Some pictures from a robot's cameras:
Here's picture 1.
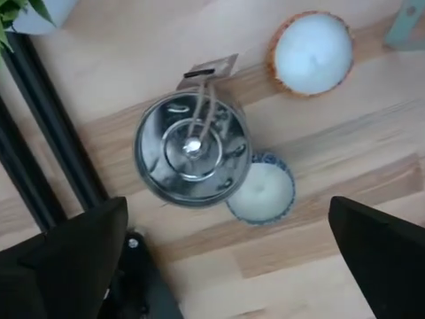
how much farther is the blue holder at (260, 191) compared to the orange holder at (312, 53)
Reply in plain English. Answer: From the camera, the blue holder at (260, 191) is more distant than the orange holder at (312, 53) by 3.6 cm.
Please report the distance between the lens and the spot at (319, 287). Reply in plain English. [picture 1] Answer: The distance between the lens and the spot at (319, 287) is 32.4 cm.
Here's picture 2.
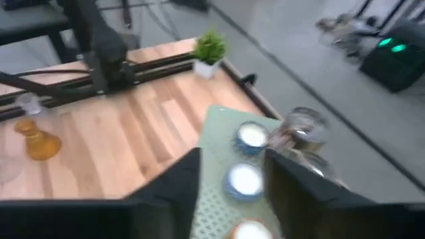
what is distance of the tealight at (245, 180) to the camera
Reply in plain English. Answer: The tealight at (245, 180) lies at roughly 33.7 cm from the camera.
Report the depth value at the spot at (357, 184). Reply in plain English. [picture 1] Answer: Seen from the camera, the spot at (357, 184) lies at a depth of 28.9 cm.
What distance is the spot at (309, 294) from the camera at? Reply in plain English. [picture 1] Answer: The spot at (309, 294) has a depth from the camera of 32.7 cm.
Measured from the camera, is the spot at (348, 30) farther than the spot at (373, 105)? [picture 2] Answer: yes
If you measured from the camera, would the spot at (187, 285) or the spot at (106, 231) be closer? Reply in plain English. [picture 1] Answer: Of the spot at (187, 285) and the spot at (106, 231), the one in front from the camera's view is the spot at (106, 231).
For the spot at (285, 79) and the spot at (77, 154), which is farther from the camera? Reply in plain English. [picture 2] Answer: Seen from the camera, of the spot at (285, 79) and the spot at (77, 154) the further one is the spot at (285, 79).
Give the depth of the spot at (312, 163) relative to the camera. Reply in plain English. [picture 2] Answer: Along the camera's viewing axis, the spot at (312, 163) is 30.4 cm out.
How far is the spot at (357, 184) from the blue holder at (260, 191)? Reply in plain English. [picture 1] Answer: The spot at (357, 184) and the blue holder at (260, 191) sit about 10.7 cm from each other.
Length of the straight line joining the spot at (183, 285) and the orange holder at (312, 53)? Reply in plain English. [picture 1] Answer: The distance from the spot at (183, 285) to the orange holder at (312, 53) is 27.3 cm.
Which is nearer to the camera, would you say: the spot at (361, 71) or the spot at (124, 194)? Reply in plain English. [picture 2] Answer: Of the spot at (124, 194) and the spot at (361, 71), the one nearer the lens is the spot at (124, 194).
